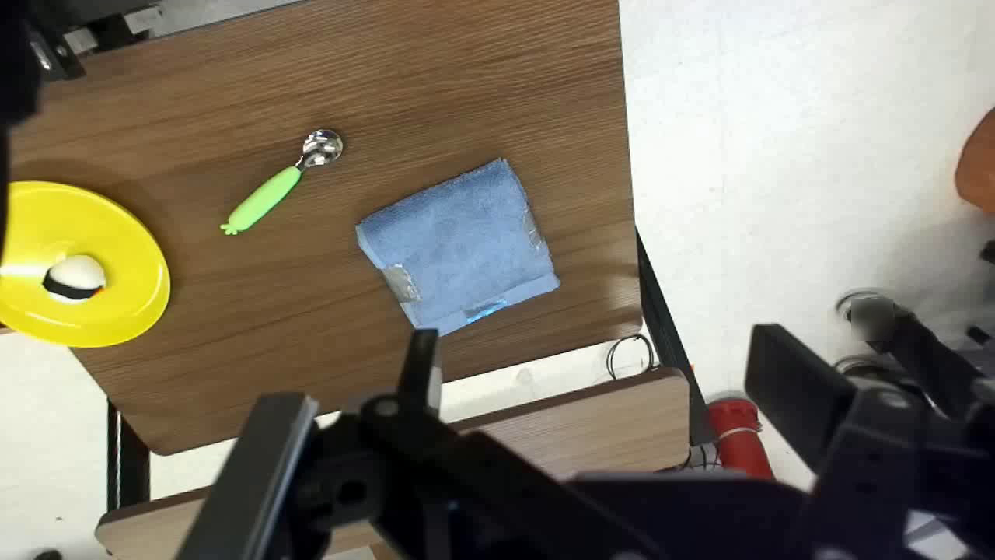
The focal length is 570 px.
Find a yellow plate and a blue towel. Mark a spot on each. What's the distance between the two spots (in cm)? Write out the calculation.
Yellow plate: pixel (67, 222), depth ≈ 53.6 cm
Blue towel: pixel (454, 246), depth ≈ 58.8 cm
Gap across the image ≈ 36.0 cm
Depth gap = 58.8 − 53.6 = 5.2 cm
Distance = √(gap across the image² + depth gap²) = √(36.0² + 5.2²) = 36.4 cm
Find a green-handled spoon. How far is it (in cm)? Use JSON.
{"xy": [322, 142], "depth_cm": 52.7}
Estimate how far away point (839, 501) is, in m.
0.079
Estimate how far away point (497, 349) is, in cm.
70.5
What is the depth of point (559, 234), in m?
0.630
